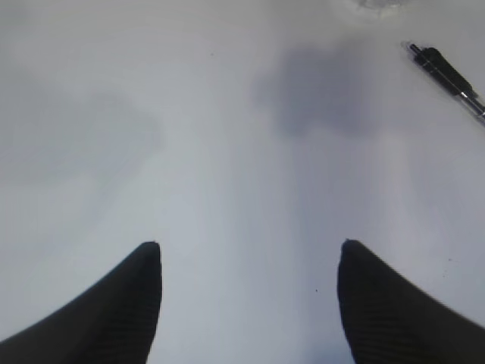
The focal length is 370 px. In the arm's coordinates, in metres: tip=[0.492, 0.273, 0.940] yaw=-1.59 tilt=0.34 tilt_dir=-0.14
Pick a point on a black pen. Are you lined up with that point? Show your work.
Black pen: at (428, 58)
Going straight down, the gripper lands at: (236, 204)
Offset right in the picture ≈ 0.142 m
Offset up in the picture ≈ 0.112 m
Picture right, in the arm's axes = (cos(yaw), sin(yaw)) = (cos(-1.59), sin(-1.59)) = (-0.019, -1.000)
Picture up, in the arm's axes = (-sin(yaw), cos(yaw)) = (1.000, -0.019)
Move = offset right × picture right + offset up × picture up = 0.142 × (-0.019, -1.000) + 0.112 × (1.000, -0.019) = (0.109, -0.144) m
New position = tip + move = (0.492, 0.273) + (0.109, -0.144) = (0.601, 0.129) m
Distance to move = √(0.109² + (-0.144)²) = 0.181 m
Lined up (within 0.02 m)? 0.181 ≥ 0.02, so no
